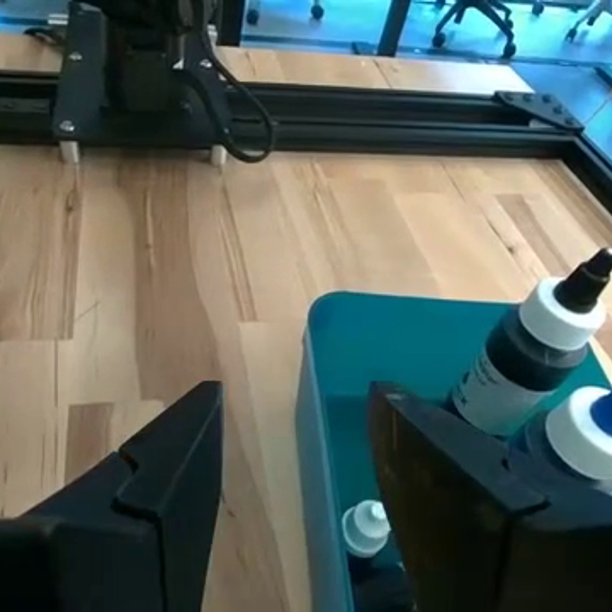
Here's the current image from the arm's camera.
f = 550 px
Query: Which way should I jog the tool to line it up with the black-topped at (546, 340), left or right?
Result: right
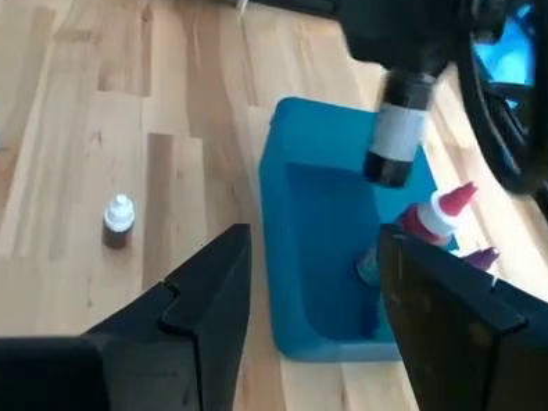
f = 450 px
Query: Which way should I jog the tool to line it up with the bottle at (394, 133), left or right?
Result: right
